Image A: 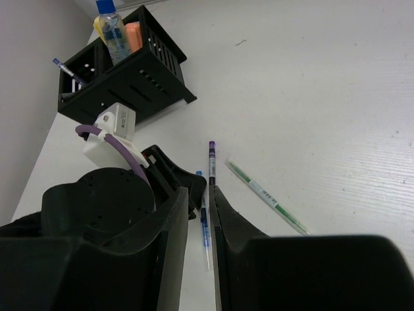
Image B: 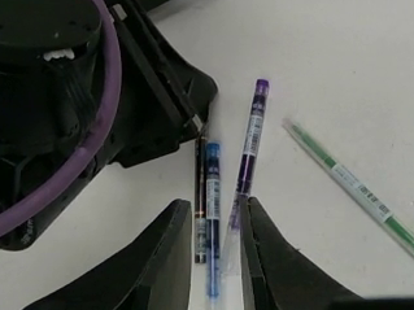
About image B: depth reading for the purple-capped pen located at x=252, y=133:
37.4cm.
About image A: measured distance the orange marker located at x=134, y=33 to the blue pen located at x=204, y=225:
29.3cm.
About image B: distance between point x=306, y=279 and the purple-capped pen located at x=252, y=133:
29.1cm.
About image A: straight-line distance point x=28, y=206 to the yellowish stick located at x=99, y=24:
45.4cm.
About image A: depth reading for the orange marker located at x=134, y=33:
37.6cm.
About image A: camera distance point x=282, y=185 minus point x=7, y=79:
-28.1cm.
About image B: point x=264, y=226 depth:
11.7cm.
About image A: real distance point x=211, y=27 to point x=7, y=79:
50.5cm.
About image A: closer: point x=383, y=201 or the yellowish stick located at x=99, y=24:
Point x=383, y=201.
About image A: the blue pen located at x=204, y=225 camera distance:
36.6cm.
